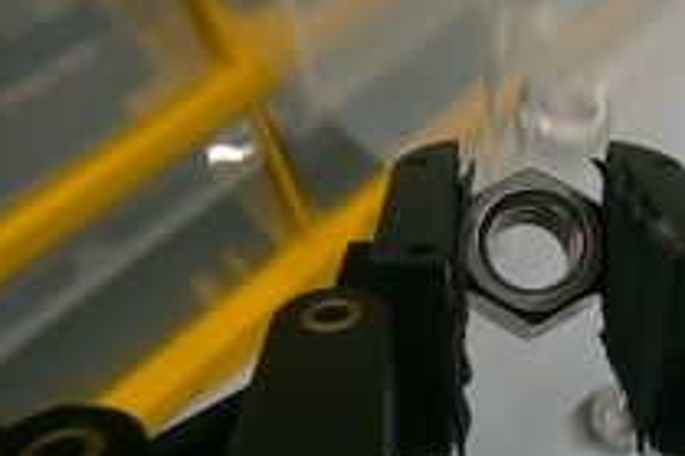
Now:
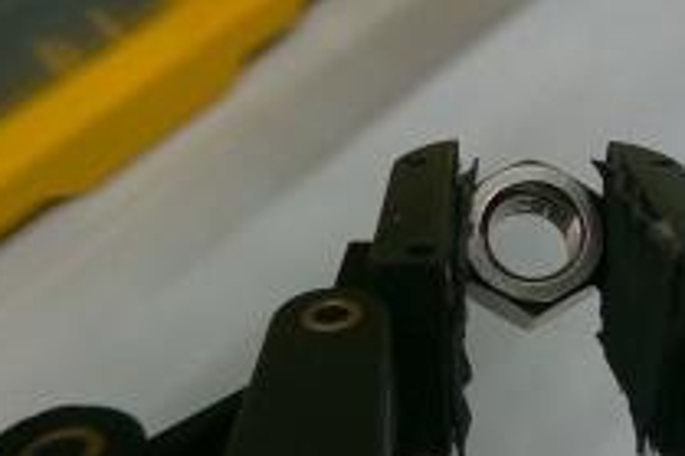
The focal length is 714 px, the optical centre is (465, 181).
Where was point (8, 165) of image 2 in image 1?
[177, 369]
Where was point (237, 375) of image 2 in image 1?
out of view
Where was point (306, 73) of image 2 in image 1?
hidden
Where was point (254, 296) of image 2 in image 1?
out of view
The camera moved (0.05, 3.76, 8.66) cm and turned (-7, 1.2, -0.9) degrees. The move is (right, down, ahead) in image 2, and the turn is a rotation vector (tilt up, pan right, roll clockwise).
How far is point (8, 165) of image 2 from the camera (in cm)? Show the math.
In image 1: (177, 369)
Lens distortion: small
Corrected for the turn = (177, 369) rotated by (7, -1.2, 0.9) degrees = (164, 275)
Parallax in x = 164 - 8 = 156 px
Pixels from centre = 164 - 465 = -301 px
Depth = (focal length · move right - pixels from centre · move ahead) / parallax = (714 · 0.05 - (-301) · 8.66) / 156 = (35.7 - (-2606.66)) / 156 = 2642.36 / 156 = 16.9 cm
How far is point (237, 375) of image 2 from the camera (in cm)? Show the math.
In image 1: out of view, so can't triangulate
Depth ≈ 16.8 cm
